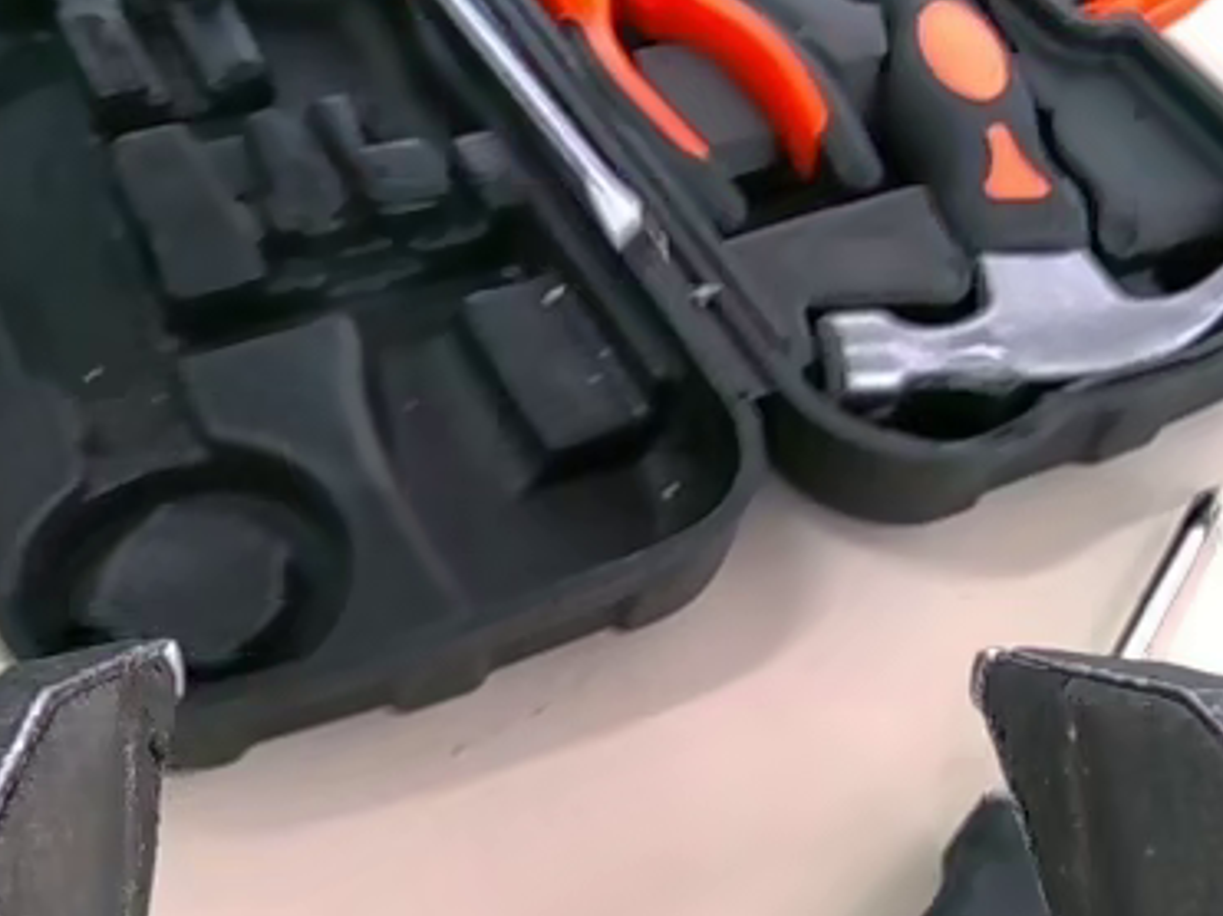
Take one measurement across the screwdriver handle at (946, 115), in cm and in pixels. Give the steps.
Physical size ≈ 3.4 cm
Edge pixels: (888, 145), (1020, 78)
Size in the image = √((1020 - 888)² + (145 - 78)²) = 148 px
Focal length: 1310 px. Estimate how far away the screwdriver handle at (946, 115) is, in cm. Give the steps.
Depth = focal length · physical size / size in the image = 1310 · 3.4 / 148 = 30.1 cm
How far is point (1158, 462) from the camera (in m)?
0.27
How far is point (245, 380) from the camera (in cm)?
24.7
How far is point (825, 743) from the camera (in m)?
0.24
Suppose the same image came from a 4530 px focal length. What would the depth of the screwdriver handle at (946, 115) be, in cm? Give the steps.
Depth = focal length · physical size / size in the image = 4530 · 3.4 / 148 = 104.1 cm
